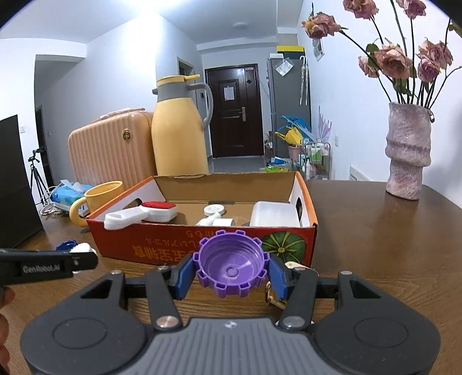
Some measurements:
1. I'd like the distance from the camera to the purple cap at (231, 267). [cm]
about 14 centimeters
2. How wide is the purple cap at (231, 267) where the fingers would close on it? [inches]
about 2 inches
